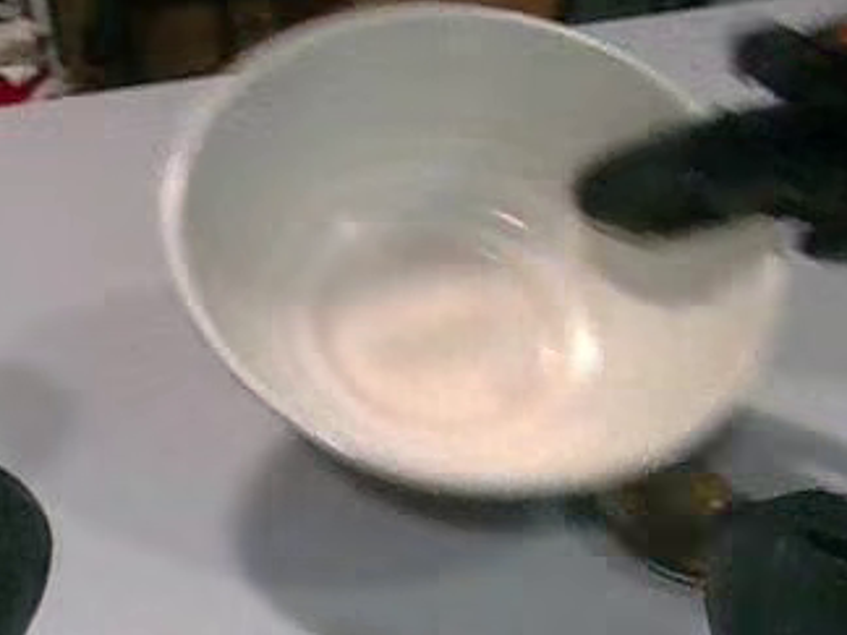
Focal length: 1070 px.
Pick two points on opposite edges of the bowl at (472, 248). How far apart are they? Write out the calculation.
Real size ≈ 15.4 cm
Endpoints: (242, 64), (708, 436)
Size in pixels = √((708 - 242)² + (436 - 64)²) = 596 px
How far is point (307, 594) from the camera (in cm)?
26.8
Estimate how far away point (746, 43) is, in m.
0.25
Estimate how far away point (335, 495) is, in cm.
29.5
